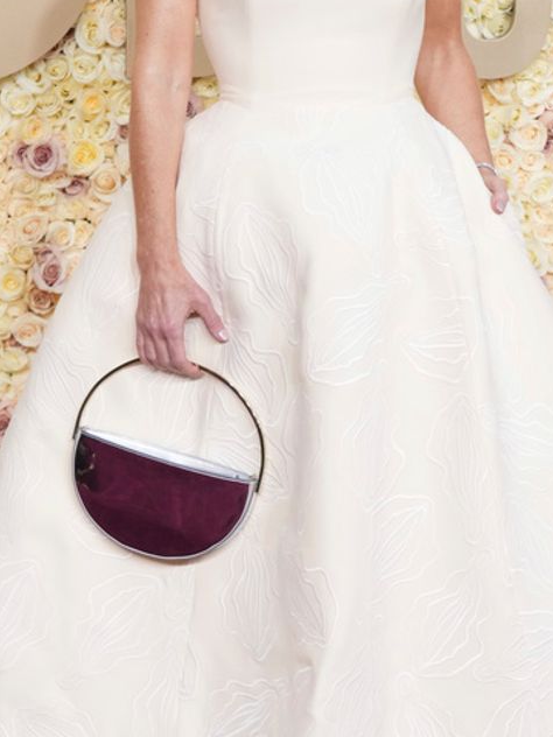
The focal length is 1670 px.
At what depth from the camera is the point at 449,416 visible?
2.25 metres

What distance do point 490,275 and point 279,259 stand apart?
0.31m

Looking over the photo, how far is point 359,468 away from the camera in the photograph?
219cm

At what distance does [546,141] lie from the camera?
3.27m

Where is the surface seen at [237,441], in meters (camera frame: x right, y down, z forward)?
(-0.05, 0.10, 2.28)

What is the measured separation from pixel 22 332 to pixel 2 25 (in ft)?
1.93

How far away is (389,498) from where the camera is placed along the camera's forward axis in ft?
7.24

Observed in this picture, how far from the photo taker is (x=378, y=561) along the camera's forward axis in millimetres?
2192

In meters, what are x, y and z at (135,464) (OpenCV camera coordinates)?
(-0.19, 0.13, 2.27)

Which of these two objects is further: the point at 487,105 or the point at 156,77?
the point at 487,105

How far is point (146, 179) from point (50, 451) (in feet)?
1.31

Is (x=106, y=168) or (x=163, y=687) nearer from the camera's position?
(x=163, y=687)

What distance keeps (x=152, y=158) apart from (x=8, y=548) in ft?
1.86

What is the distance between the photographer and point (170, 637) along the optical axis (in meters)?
2.32

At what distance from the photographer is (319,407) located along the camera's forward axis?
219 cm

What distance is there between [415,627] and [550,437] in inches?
12.7

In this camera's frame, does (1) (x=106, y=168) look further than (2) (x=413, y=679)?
Yes

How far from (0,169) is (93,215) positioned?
0.20m

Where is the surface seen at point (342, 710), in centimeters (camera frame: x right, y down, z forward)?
(8, 43, 215)

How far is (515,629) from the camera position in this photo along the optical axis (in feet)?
7.33

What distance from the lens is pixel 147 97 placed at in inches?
90.4
